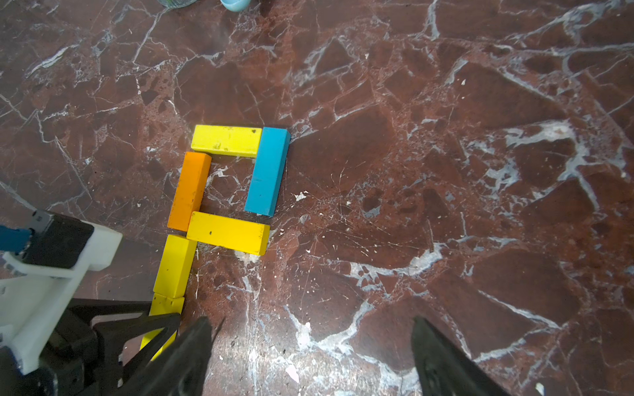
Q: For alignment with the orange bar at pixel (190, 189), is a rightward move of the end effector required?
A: Nope
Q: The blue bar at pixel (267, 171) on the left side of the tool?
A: Yep
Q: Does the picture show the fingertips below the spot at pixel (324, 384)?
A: Nope
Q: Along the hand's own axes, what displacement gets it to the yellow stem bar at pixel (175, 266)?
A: Left 149 mm / down 84 mm / forward 126 mm
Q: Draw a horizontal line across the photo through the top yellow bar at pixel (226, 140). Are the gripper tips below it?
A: Yep
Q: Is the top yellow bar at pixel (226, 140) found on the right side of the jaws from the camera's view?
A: Nope
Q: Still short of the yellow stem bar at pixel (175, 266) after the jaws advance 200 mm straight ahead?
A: Nope
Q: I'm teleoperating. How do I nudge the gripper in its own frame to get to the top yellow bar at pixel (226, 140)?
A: Left 98 mm / up 28 mm / forward 198 mm
